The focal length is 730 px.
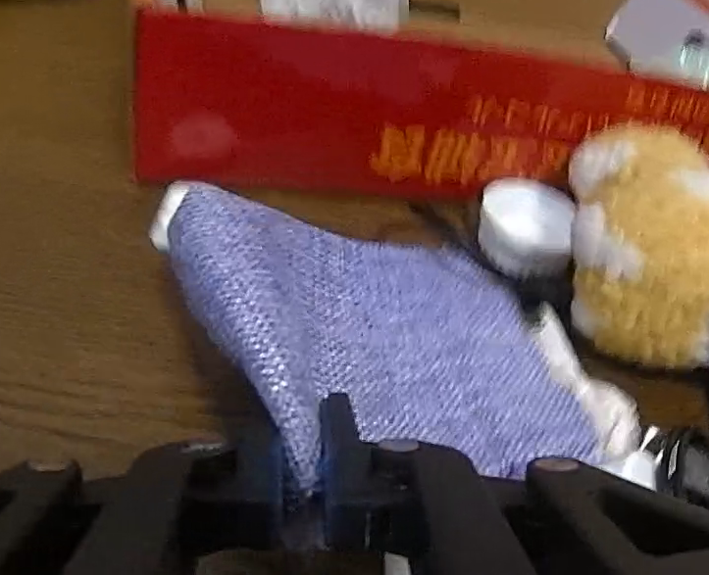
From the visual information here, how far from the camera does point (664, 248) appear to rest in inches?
7.75

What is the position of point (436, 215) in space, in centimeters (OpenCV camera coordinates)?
(3.2, -2.7, 27.6)

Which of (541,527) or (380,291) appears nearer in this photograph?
(541,527)

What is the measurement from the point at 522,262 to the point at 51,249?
0.163m

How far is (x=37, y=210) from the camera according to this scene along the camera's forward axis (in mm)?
240

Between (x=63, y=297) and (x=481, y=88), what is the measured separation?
0.158 m

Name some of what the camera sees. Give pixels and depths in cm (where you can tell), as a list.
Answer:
- purple knit pouch (369, 327)
- red cardboard box (398, 121): 25.4 cm

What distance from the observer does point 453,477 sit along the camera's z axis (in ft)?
0.318

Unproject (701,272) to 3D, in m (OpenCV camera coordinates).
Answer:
(0.101, -0.003, 0.195)

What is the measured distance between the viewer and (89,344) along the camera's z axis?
200mm

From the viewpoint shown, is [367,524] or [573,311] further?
[573,311]

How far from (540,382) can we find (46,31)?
31.2 centimetres

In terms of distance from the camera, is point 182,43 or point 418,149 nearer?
point 182,43

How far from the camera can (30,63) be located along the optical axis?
0.320 meters

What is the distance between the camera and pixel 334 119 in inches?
9.85

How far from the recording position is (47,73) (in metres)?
0.314

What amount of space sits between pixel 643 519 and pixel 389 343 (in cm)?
10.8

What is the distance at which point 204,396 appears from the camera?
0.196m
